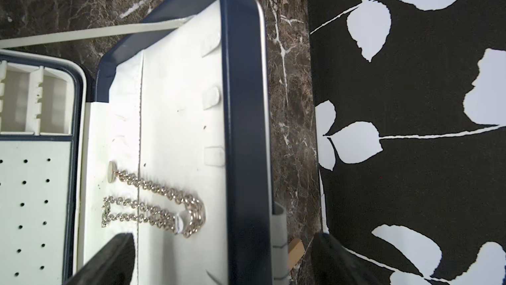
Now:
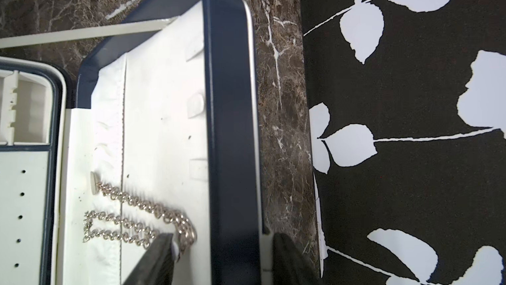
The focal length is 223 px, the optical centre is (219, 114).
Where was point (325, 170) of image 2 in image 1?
[330, 167]
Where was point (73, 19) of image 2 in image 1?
[90, 18]
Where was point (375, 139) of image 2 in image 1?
[381, 137]
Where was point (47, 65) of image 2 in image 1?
[69, 61]
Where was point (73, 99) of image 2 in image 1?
[93, 93]
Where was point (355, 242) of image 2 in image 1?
[360, 238]
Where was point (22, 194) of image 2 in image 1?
[47, 181]
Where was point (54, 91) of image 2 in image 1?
[76, 86]
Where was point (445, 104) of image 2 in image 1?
[452, 102]
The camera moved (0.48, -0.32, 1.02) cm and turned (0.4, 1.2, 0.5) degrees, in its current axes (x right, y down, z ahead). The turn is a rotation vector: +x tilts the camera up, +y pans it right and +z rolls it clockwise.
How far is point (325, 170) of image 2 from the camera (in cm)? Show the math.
Match in image 1: (330, 167)
Lens distortion: small
With the camera's turn undone = (330, 167) rotated by (-0.4, -1.2, -0.5) degrees = (325, 167)
Disparity in y = 167 − 170 = -3 px, too small to triangulate
Estimated depth ≈ 45.1 cm
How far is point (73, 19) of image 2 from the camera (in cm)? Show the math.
Match in image 1: (90, 18)
Lens distortion: small, but non-square pixels can throw off triangulation
Estimated depth ≈ 25.8 cm
